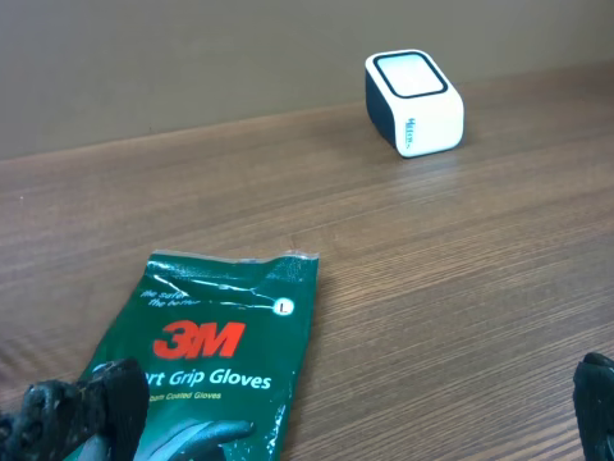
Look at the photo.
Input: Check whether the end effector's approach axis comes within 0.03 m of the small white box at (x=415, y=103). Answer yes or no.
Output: No
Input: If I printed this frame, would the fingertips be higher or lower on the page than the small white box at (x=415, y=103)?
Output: Lower
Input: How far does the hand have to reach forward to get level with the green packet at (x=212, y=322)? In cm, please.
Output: 15.3
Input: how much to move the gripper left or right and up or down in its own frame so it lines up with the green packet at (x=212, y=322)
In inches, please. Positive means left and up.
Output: 4.0, -4.2
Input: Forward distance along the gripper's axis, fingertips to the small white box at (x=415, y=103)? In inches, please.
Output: 16.0
